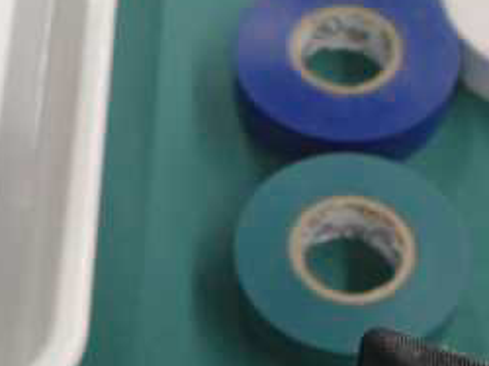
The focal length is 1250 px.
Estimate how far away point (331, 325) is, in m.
0.362
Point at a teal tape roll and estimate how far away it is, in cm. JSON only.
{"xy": [325, 198], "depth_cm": 38.5}
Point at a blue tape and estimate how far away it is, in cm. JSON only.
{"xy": [298, 116], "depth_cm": 39.9}
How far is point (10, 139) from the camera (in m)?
0.420
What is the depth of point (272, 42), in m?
0.415
